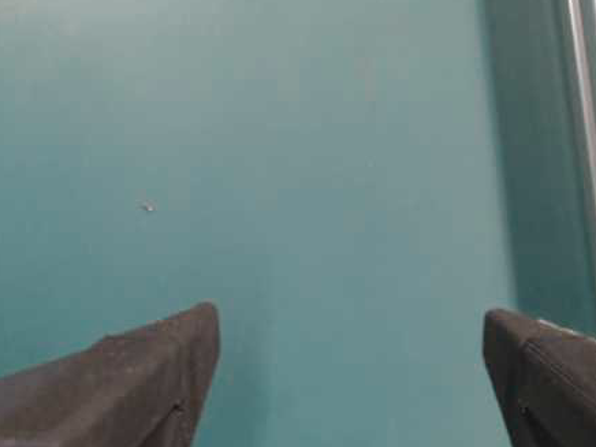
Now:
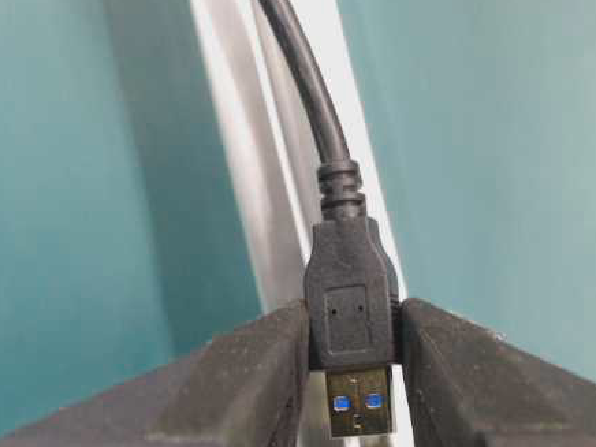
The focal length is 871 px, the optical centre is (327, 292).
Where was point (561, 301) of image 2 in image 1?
out of view
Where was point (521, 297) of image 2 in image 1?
out of view
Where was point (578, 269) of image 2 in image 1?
out of view
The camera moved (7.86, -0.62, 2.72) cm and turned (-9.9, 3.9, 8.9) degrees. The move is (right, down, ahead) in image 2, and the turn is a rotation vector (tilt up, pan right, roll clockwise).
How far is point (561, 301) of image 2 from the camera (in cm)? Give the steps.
In image 1: out of view, so can't triangulate
Depth by eye ~ 21.2 cm
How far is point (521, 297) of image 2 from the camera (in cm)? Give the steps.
In image 1: out of view, so can't triangulate
Depth by eye ~ 21.1 cm
